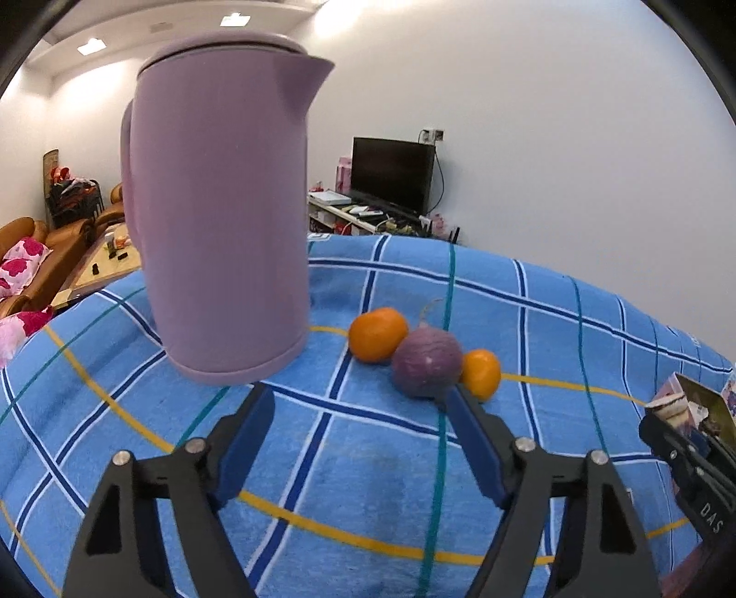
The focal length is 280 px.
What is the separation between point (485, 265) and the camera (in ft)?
0.889

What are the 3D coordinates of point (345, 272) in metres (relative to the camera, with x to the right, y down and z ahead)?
(-0.015, -0.043, 0.283)

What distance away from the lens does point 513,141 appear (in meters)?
1.073

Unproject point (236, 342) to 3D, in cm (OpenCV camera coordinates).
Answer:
(-8.2, 1.8, 17.5)

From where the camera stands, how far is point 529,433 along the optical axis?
0.553 feet

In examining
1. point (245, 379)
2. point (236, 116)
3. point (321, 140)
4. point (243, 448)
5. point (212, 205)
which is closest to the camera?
point (243, 448)

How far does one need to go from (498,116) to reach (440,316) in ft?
4.871

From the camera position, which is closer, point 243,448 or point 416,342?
point 243,448

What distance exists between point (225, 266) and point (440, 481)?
0.580 feet

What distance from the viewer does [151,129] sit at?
0.094m

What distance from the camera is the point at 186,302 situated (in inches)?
5.99

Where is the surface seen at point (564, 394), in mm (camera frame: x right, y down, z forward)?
(185, 73, 198)

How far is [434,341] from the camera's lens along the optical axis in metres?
0.179

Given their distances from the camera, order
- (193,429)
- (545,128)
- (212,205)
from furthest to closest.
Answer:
(545,128), (193,429), (212,205)

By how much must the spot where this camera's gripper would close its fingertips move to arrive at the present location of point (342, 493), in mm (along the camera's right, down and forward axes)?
(-9, 62, 0)

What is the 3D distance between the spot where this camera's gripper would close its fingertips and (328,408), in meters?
0.060

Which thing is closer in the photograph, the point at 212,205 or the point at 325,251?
the point at 212,205

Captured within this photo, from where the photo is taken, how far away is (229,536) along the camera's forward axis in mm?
98

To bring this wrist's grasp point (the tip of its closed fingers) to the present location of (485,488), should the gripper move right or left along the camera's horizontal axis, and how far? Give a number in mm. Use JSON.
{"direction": "right", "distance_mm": 39}

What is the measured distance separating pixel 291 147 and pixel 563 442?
0.922 ft

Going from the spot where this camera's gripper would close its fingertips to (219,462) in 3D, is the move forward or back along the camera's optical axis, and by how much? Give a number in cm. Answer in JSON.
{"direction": "back", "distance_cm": 6.5}

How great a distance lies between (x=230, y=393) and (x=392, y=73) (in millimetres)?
2278

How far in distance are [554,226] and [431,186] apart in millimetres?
824

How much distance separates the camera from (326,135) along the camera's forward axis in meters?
2.380

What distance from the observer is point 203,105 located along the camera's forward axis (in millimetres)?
93

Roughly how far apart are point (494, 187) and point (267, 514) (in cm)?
158.9

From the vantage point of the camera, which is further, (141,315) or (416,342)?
(141,315)
